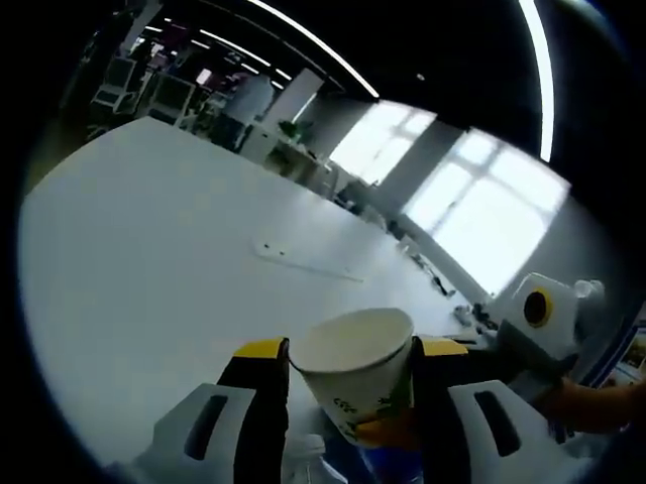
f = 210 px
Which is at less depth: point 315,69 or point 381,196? Point 381,196
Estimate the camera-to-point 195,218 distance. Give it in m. 0.28 m
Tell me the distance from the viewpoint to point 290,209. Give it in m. 0.62 m
